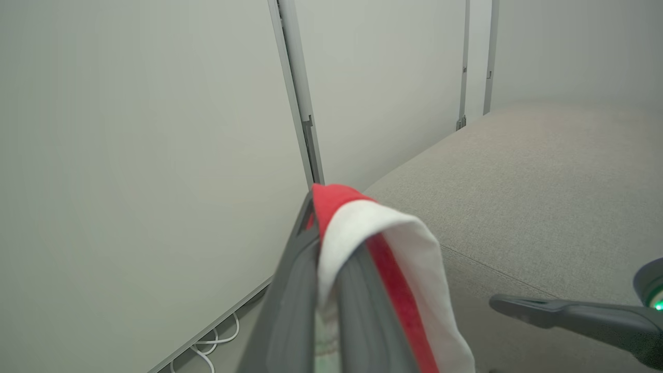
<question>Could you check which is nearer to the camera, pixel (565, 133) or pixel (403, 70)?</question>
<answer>Pixel (565, 133)</answer>
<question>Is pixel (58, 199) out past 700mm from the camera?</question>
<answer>No</answer>
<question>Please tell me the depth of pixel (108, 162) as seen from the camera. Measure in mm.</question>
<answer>447mm</answer>
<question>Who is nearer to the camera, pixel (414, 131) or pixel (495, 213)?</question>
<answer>Pixel (495, 213)</answer>
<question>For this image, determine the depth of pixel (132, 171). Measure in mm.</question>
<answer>476mm</answer>
